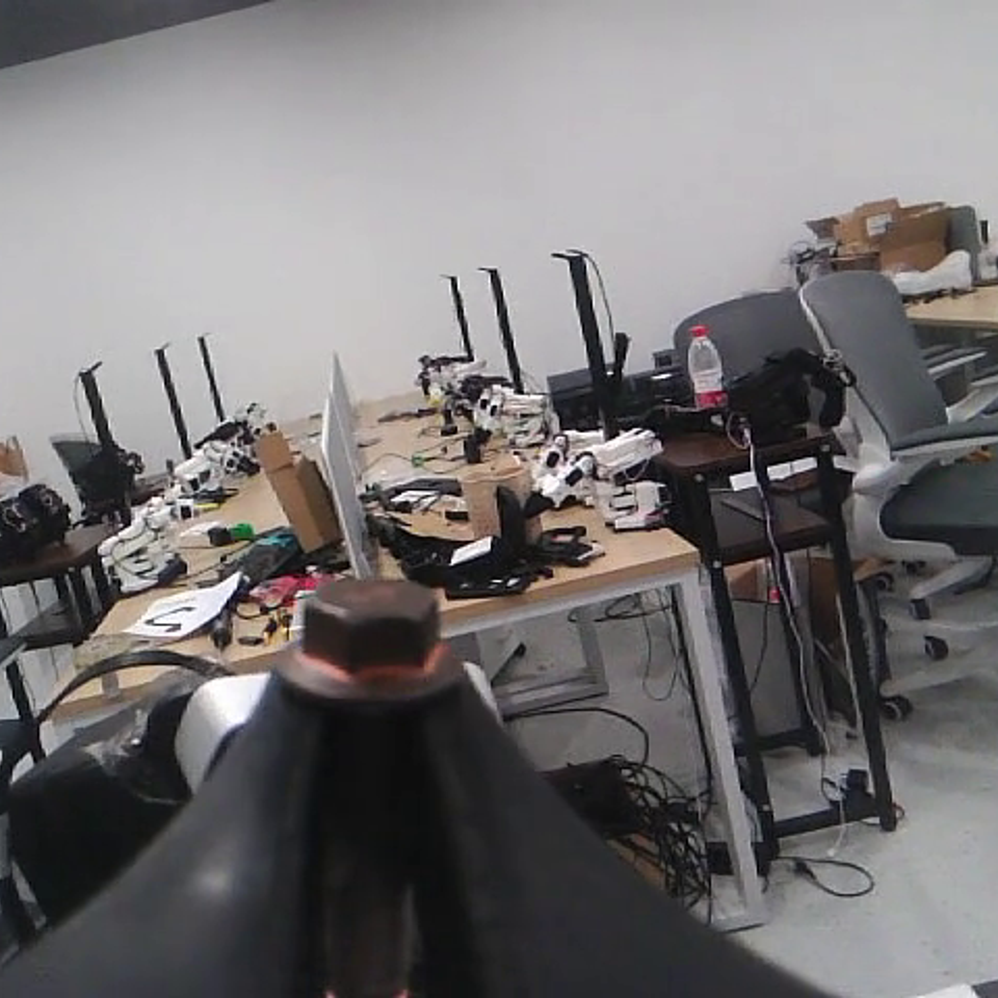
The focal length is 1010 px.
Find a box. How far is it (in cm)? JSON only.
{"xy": [300, 489], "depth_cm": 230.0}
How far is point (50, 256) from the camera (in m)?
4.706
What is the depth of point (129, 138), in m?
4.617
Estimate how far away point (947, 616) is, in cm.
286.7
